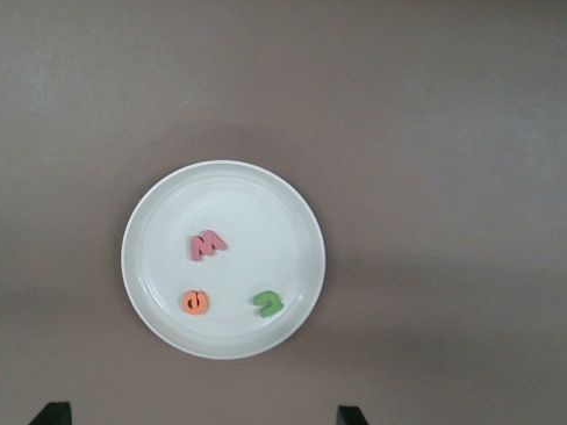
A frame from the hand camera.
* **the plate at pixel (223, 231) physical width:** 19.8 centimeters
